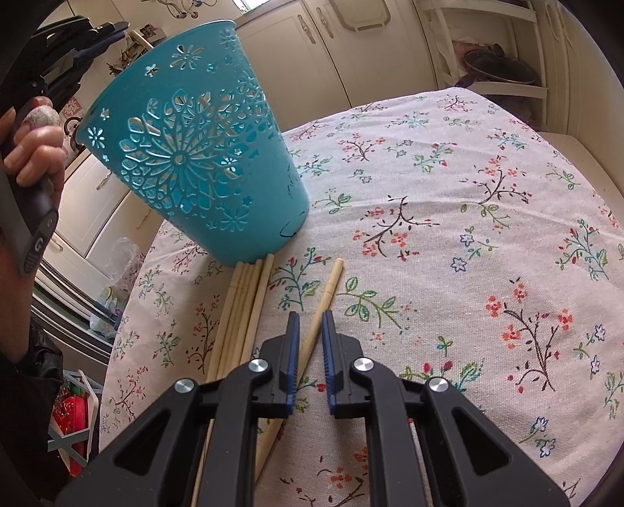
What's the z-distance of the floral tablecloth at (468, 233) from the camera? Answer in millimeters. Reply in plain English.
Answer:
From where the picture was taken, the floral tablecloth at (468, 233) is about 124 millimeters away.
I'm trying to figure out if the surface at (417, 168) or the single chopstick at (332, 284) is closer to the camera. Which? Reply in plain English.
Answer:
Of the surface at (417, 168) and the single chopstick at (332, 284), the one in front from the camera's view is the single chopstick at (332, 284).
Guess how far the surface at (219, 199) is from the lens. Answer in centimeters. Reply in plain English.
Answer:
The range from the camera to the surface at (219, 199) is 13.2 centimeters.
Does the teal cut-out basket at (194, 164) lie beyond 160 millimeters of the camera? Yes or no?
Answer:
No
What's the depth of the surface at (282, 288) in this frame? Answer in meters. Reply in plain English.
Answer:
Measured from the camera, the surface at (282, 288) is 0.158 meters away.
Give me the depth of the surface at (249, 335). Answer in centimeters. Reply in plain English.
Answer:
The estimated depth of the surface at (249, 335) from the camera is 14.2 centimeters.
